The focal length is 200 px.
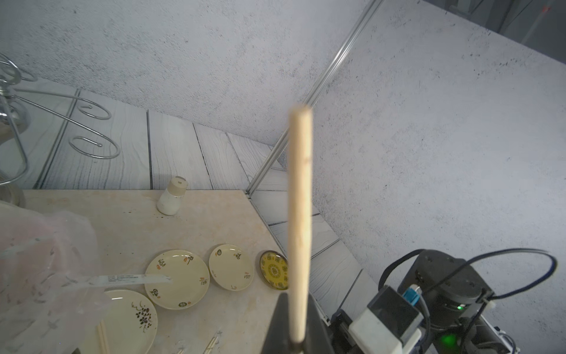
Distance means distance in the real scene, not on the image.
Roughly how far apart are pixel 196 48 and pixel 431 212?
77.6 cm

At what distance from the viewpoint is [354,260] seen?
29.29 inches

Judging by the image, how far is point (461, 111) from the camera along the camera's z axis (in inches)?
22.59

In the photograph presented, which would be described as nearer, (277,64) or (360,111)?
(277,64)

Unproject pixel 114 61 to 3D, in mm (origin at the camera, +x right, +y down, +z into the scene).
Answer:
(-359, -241, 405)

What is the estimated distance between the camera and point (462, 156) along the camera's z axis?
57.1cm

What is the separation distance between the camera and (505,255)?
52.3cm

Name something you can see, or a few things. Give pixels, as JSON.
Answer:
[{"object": "clear printed sleeve", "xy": [128, 278]}]

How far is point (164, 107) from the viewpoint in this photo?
0.528m

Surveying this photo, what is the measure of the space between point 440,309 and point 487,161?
56.0 cm

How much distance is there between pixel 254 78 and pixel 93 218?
0.559 m

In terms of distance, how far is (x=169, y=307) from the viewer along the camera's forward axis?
1.450 ft

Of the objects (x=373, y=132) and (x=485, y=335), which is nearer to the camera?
(x=485, y=335)

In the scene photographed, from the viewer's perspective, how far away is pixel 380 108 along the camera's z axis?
0.695m

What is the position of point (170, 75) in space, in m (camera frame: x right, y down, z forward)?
(-0.292, -0.256, 0.483)

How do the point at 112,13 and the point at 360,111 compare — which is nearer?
the point at 112,13

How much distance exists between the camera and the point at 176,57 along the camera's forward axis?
0.464m

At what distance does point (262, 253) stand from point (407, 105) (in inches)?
27.70
